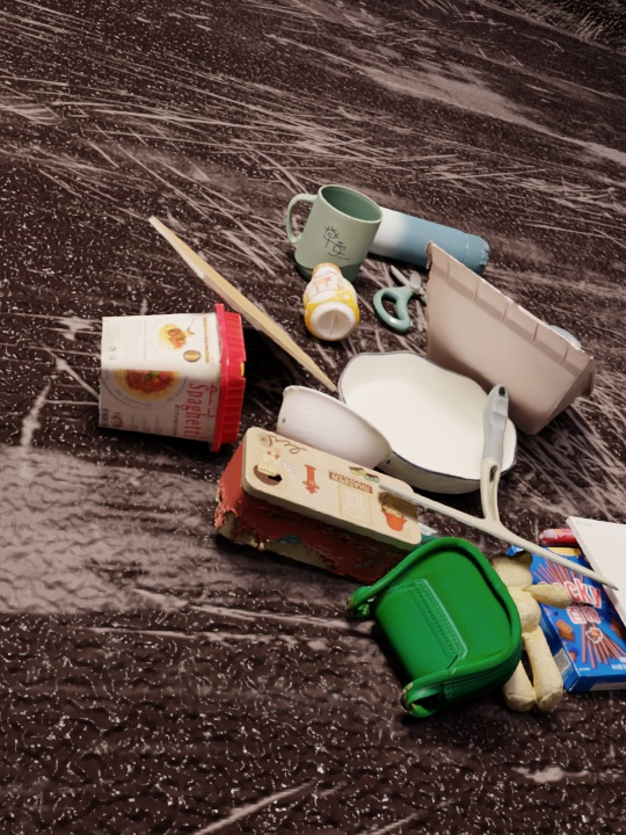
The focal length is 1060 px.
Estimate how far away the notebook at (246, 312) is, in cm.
107.7
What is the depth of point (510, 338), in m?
1.160
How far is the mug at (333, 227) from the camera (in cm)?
131.4
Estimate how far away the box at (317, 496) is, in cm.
93.3
